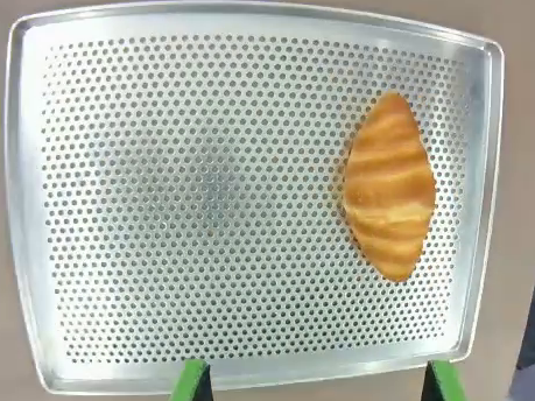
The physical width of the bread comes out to 2.7 in.
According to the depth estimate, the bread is 11.5 in from the camera.
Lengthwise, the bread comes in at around 5.7 in.
